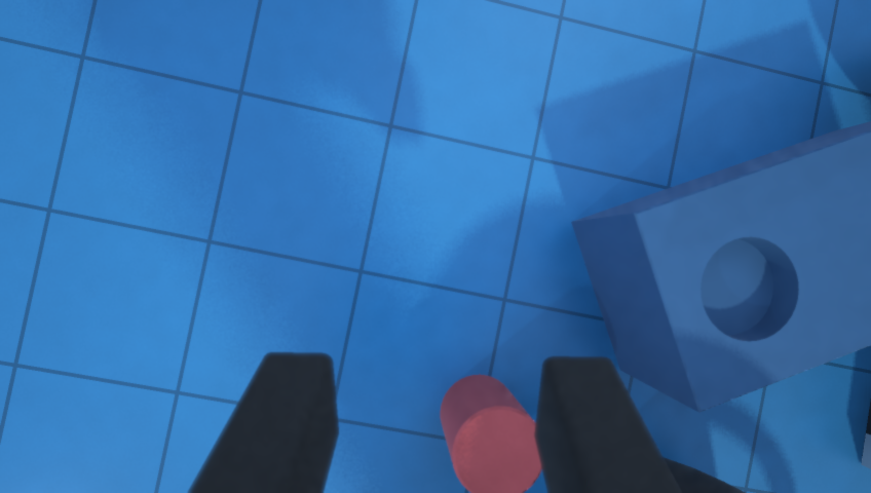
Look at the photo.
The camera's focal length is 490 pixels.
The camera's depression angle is 85 degrees.
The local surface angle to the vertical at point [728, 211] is 90 degrees.
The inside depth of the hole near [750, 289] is 1 cm.
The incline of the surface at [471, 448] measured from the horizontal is 0 degrees.
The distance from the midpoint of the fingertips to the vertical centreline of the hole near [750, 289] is 9 cm.
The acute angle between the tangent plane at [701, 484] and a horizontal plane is 84 degrees.
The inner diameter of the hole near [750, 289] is 3 cm.
